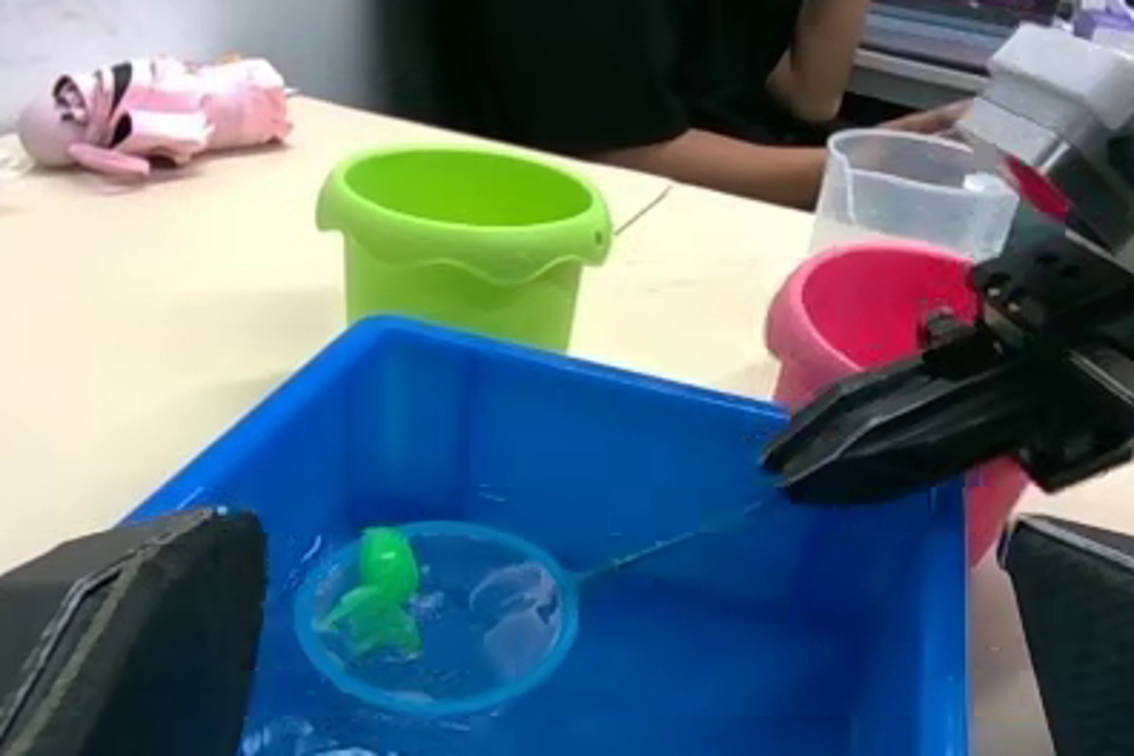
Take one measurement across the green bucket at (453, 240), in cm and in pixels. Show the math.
Physical span ≈ 10.4 cm
Opposite edges: (318, 222), (599, 261)
Span in pixels = √((599 − 318)² + (261 − 222)²) = 284 px
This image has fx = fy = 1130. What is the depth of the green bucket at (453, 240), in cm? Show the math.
Depth = focal length × physical span ÷ span in pixels = 1130 × 10.4 ÷ 284 = 41.4 cm
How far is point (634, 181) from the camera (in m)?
0.78
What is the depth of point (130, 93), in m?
0.66
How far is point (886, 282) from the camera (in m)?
0.41
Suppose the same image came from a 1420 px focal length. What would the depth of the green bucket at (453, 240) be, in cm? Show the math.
Depth = focal length × physical span ÷ span in pixels = 1420 × 10.4 ÷ 284 = 52.0 cm
